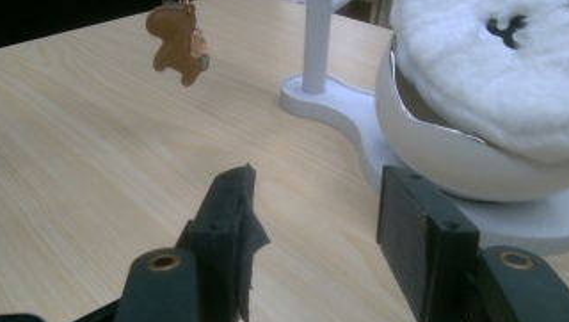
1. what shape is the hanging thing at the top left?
It's shaped like a small four-legged animal, seen from the side.
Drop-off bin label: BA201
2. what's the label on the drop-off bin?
BA201
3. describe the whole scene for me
Two dark gripper fingers are open over a light wood-grain tabletop. On the right is a white stand with a rounded bowl-like part and a fluffy white piece in it. A small brown charm hangs near the top left.
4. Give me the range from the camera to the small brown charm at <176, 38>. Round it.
24 centimeters
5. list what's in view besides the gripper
brown animal-shaped charm, white stand with bowl, fluffy white item, wood-grain table
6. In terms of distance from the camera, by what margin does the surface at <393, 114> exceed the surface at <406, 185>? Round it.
13 centimeters
